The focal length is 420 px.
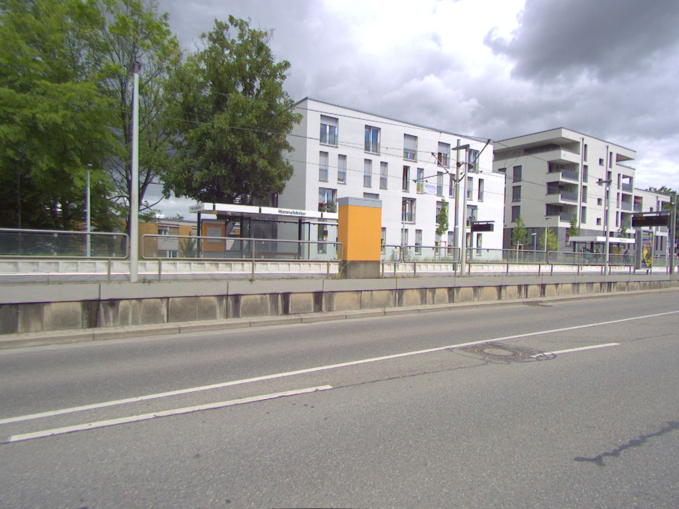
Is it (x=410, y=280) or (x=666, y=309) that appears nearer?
(x=410, y=280)

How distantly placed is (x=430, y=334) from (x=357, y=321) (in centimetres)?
194

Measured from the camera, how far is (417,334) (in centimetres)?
798

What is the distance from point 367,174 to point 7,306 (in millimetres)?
34818

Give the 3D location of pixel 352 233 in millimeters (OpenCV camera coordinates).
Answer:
(334, -510, 10726)

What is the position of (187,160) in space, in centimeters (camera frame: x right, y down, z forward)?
(-786, -464, 2122)

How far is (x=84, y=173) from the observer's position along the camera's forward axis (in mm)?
22182

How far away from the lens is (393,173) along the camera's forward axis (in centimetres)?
4119

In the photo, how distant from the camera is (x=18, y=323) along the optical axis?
6.61 m

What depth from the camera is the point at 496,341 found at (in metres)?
7.50

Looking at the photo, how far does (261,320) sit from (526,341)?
5069 millimetres

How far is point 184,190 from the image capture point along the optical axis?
22.2 m

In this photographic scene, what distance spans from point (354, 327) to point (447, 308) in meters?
4.07

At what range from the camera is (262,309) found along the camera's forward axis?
9.21 metres

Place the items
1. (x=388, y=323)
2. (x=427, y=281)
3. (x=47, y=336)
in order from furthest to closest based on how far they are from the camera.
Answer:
(x=427, y=281) → (x=388, y=323) → (x=47, y=336)

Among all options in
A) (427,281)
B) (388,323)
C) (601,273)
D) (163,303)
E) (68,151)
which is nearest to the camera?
(163,303)

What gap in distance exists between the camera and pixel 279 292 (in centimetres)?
945

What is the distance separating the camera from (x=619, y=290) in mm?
18606

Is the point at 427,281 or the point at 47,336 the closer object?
the point at 47,336

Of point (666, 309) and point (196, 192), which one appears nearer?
point (666, 309)

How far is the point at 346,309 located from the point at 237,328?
3.06 metres

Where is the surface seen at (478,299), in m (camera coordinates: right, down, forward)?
(4.31, 1.35, 13.25)

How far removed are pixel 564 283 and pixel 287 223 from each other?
82.4 ft
